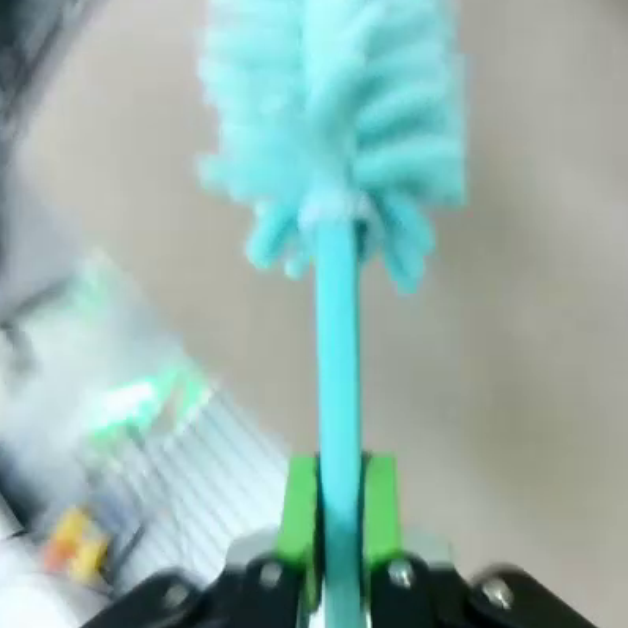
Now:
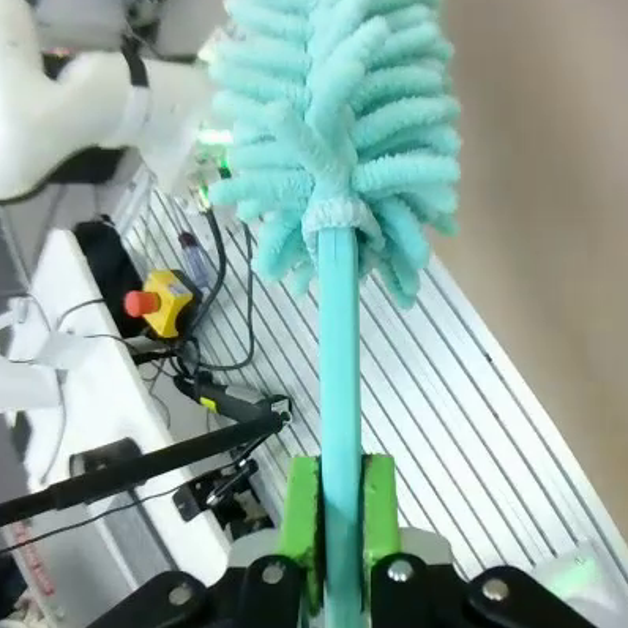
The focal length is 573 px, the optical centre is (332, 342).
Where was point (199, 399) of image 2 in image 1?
out of view
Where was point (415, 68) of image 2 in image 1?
moved
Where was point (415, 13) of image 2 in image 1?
moved
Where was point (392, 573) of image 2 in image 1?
on the gripper
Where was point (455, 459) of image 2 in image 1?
out of view
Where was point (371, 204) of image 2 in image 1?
moved
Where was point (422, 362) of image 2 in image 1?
hidden
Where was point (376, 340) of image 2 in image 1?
hidden
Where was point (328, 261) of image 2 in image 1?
moved
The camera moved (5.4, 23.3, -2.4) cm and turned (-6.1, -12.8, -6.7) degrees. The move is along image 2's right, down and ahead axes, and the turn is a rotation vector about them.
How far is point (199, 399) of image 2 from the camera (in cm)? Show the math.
In image 1: out of view, so can't triangulate
Depth ≈ 84.3 cm
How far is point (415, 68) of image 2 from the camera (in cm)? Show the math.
In image 1: it moved, so can't triangulate
Depth ≈ 13.5 cm
